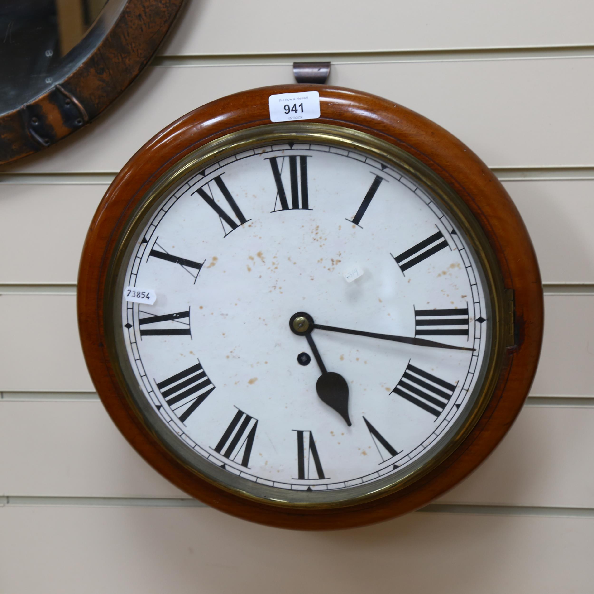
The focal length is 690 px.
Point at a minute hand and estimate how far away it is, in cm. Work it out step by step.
Pixel: (392, 338)
Edges: (312, 325), (475, 350)
Size in pixels = sqrt((475 - 312)^2 + (350 - 325)^2) = 165 px
Physical size: about 13.6 cm
Depth = focal length * physical size / size in pixels = 690 * 13.6 / 165 = 56.9 cm
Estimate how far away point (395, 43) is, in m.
0.619
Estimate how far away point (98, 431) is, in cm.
69.2
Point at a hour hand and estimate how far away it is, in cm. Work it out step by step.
Pixel: (327, 379)
Edges: (295, 315), (350, 425)
Size in pixels = sqrt((350 - 295)^2 + (425 - 315)^2) = 123 px
Physical size: about 10.3 cm
Depth = focal length * physical size / size in pixels = 690 * 10.3 / 123 = 57.8 cm
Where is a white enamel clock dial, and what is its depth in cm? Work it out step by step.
Pixel: (278, 303)
Edges: (132, 252), (480, 386)
Size in pixels = sqrt((480 - 132)^2 + (386 - 252)^2) = 373 px
Physical size: about 30.9 cm
Depth = focal length * physical size / size in pixels = 690 * 30.9 / 373 = 57.2 cm
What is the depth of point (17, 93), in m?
0.638
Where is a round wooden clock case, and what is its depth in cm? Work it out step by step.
Pixel: (384, 166)
Edges: (85, 252), (534, 366)
Size in pixels = sqrt((534 - 85)^2 + (366 - 252)^2) = 463 px
Physical size: about 38.2 cm
Depth = focal length * physical size / size in pixels = 690 * 38.2 / 463 = 56.9 cm
